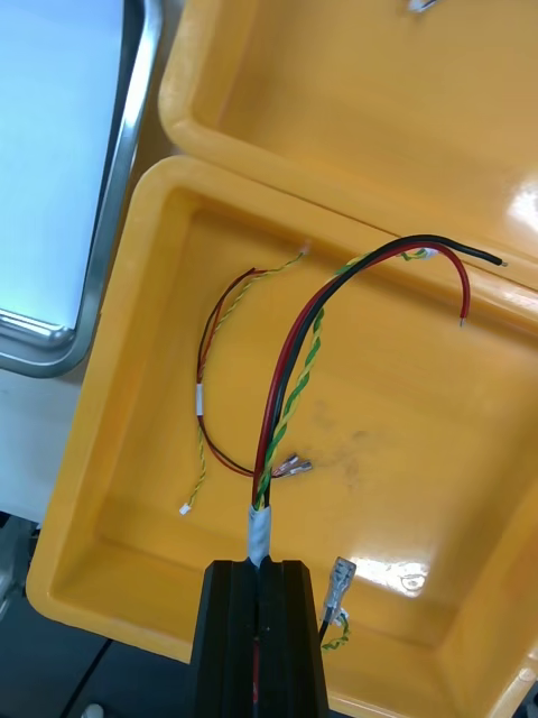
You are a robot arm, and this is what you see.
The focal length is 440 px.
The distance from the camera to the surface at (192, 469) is 0.335 meters.
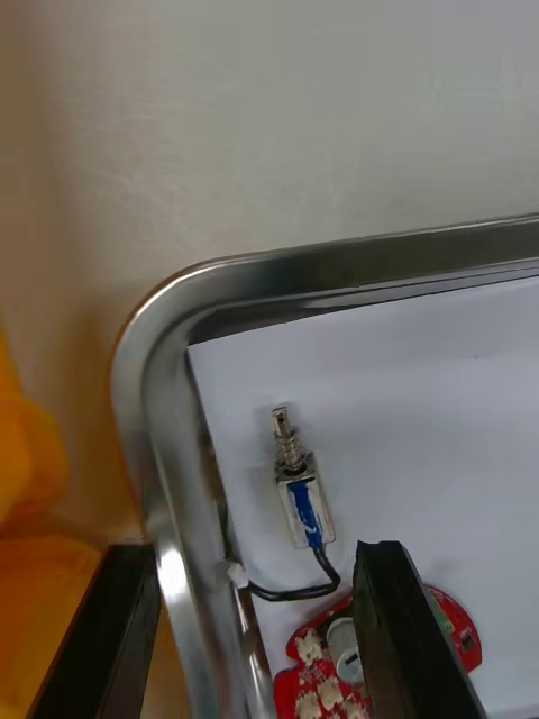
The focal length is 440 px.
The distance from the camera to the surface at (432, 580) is 0.180 meters.
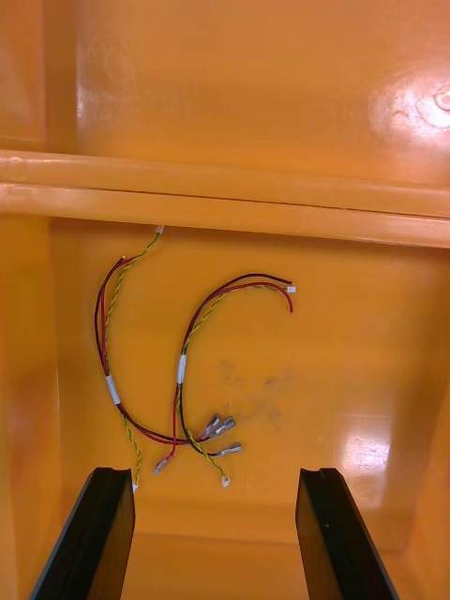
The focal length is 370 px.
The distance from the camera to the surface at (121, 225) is 0.252 meters.
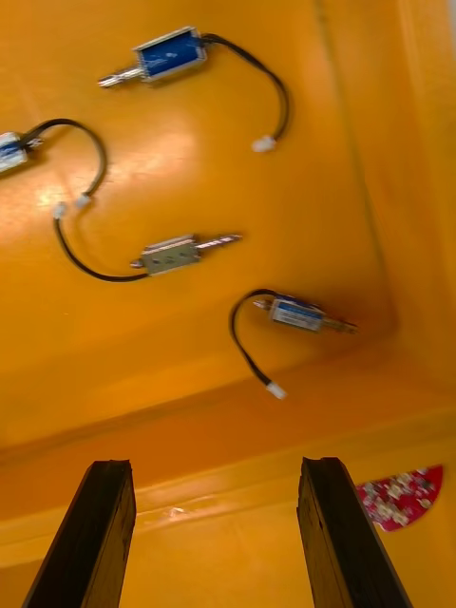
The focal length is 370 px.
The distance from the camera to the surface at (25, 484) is 0.228 meters.
